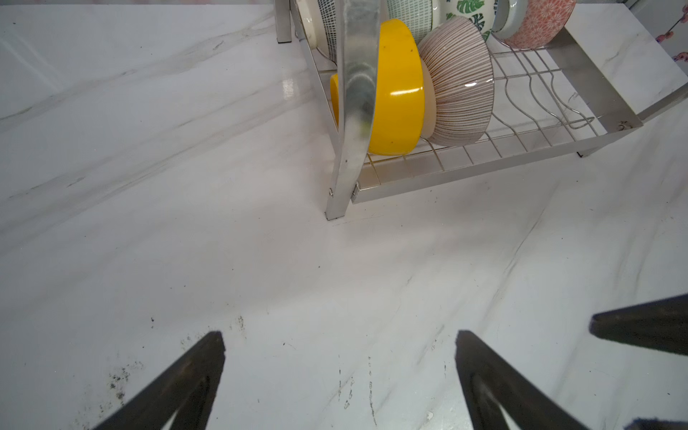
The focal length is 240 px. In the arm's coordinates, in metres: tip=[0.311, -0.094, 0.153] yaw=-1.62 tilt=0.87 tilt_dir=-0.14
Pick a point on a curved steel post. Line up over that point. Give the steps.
Curved steel post: at (354, 93)
Spot straight below the gripper: (321, 331)
Error right in the image: about 0.007 m
Error up in the image: about 0.115 m
Image right, in the arm's axes = (cos(yaw), sin(yaw)) = (cos(-1.62), sin(-1.62)) = (-0.049, -0.999)
Image up, in the arm's axes = (-sin(yaw), cos(yaw)) = (0.999, -0.049)
Move = error right * image right + error up * image up = 0.007 * (-0.049, -0.999) + 0.115 * (0.999, -0.049) = (0.115, -0.013) m
Goal = tip + move = (0.311, -0.094) + (0.115, -0.013) = (0.426, -0.107) m
Distance to move = sqrt(0.115^2 + (-0.013)^2) = 0.116 m
Lined up before the move (within 0.02 m)? 0.116 >= 0.02, so no
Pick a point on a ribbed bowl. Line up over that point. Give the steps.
Ribbed bowl: at (458, 81)
Spot straight below the gripper: (321, 331)
Error right in the image: about 0.104 m
Error up in the image: about 0.180 m
Image right, in the arm's axes = (cos(yaw), sin(yaw)) = (cos(-1.62), sin(-1.62)) = (-0.049, -0.999)
Image up, in the arm's axes = (-sin(yaw), cos(yaw)) = (0.999, -0.049)
Move = error right * image right + error up * image up = 0.104 * (-0.049, -0.999) + 0.180 * (0.999, -0.049) = (0.175, -0.113) m
Goal = tip + move = (0.311, -0.094) + (0.175, -0.113) = (0.486, -0.207) m
Distance to move = sqrt(0.175^2 + (-0.113)^2) = 0.208 m
Lined up before the move (within 0.02 m)? 0.208 >= 0.02, so no
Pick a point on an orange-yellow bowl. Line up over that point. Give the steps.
Orange-yellow bowl: at (394, 89)
Spot straight below the gripper: (321, 331)
Error right in the image: about 0.045 m
Error up in the image: about 0.159 m
Image right, in the arm's axes = (cos(yaw), sin(yaw)) = (cos(-1.62), sin(-1.62)) = (-0.049, -0.999)
Image up, in the arm's axes = (-sin(yaw), cos(yaw)) = (0.999, -0.049)
Move = error right * image right + error up * image up = 0.045 * (-0.049, -0.999) + 0.159 * (0.999, -0.049) = (0.157, -0.053) m
Goal = tip + move = (0.311, -0.094) + (0.157, -0.053) = (0.468, -0.147) m
Distance to move = sqrt(0.157^2 + (-0.053)^2) = 0.166 m
Lined up before the move (within 0.02 m)? 0.166 >= 0.02, so no
